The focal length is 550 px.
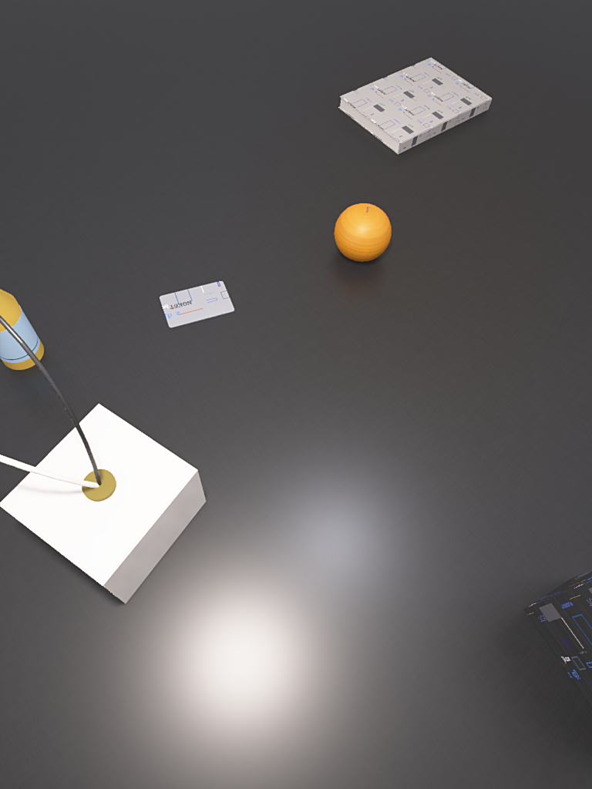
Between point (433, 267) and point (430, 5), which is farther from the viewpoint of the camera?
point (430, 5)

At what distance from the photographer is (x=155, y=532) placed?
0.493 m

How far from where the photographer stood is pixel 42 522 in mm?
471

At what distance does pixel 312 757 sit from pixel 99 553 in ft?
0.830

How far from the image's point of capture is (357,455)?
0.616 meters

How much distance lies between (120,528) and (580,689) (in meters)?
0.443

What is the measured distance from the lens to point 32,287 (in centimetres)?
71.2

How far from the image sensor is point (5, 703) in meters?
0.479

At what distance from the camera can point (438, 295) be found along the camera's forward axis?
0.740 metres

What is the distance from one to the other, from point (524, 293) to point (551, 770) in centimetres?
54.6

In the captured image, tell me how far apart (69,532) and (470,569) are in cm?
38.6

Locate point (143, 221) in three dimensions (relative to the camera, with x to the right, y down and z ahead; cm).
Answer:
(-21.7, -24.7, 78.2)

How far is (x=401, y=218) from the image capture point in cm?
81.2

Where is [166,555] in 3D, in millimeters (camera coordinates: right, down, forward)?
(-130, 161, 550)

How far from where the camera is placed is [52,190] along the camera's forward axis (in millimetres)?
804

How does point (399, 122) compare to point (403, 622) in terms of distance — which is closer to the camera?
point (403, 622)

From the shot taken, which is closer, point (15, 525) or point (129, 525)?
point (129, 525)

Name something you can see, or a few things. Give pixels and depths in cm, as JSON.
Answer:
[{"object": "card", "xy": [196, 303], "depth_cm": 71.1}]
